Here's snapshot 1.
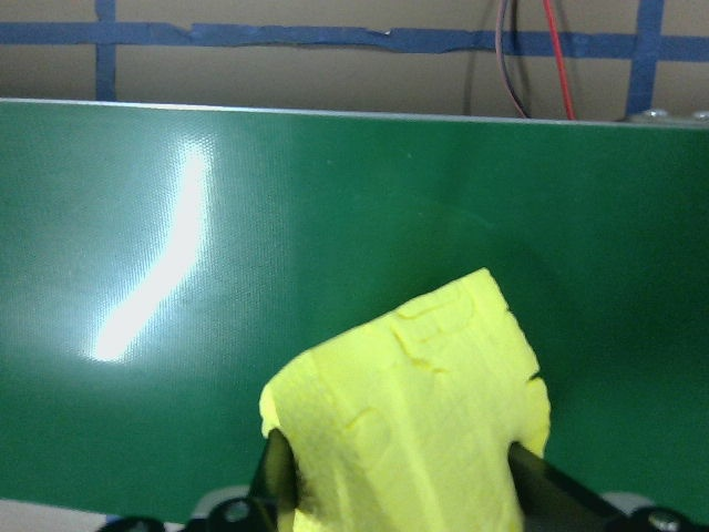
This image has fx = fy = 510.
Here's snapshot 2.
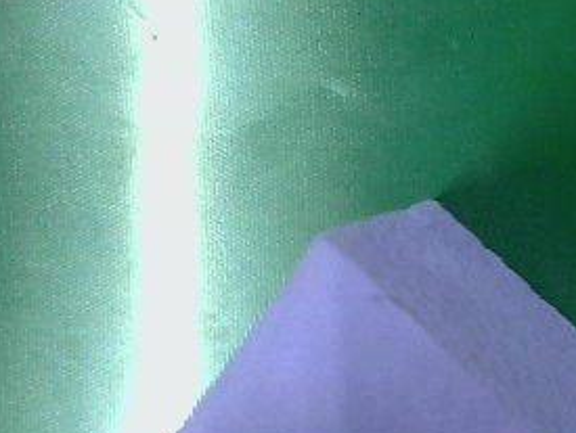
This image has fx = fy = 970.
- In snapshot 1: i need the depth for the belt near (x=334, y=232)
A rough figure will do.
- Around 165 mm.
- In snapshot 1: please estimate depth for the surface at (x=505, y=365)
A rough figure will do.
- Around 149 mm.
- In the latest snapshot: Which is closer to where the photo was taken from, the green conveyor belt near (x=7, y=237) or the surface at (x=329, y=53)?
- The surface at (x=329, y=53).
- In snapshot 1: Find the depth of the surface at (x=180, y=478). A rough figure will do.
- Around 183 mm.
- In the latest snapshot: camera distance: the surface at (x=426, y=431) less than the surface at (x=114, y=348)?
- Yes.
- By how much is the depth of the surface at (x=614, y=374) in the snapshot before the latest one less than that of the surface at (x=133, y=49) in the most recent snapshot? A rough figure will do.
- 47 mm.
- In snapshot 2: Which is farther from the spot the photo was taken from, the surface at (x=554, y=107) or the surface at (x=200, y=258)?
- The surface at (x=200, y=258).
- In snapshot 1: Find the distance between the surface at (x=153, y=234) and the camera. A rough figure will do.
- Around 172 mm.
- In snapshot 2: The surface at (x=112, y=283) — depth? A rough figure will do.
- Around 220 mm.
